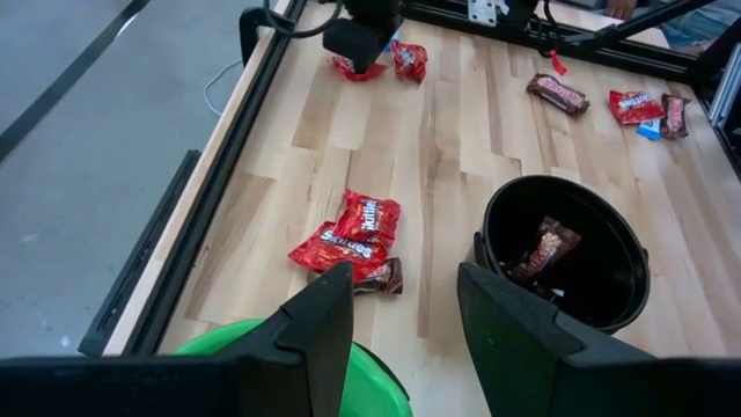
Question: Would the red candy located at (633, 108) have to move rightward in the picture to reach its centre?
Answer: no

Question: If this photo were printed across a two-page spread, which page would the red candy located at (633, 108) be on, right or left?
Answer: right

Question: If an editor dragged the two together until they overlapped, respecting occlusion by depth, which of the red candy located at (633, 108) or the red-wrapped candy bar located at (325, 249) would stay fully visible?
Answer: the red-wrapped candy bar

Question: Which would a tape measure from the camera show a bigger reading for, the red candy located at (633, 108) or the red-wrapped candy bar?
Answer: the red candy

